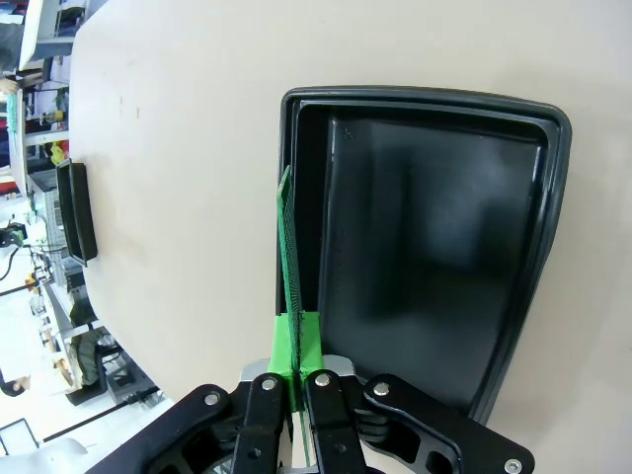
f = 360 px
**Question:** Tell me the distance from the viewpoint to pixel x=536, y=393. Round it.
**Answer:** 0.15 metres

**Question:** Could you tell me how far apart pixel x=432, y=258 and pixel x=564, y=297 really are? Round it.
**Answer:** 0.07 metres

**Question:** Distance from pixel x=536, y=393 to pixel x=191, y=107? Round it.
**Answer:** 0.33 metres

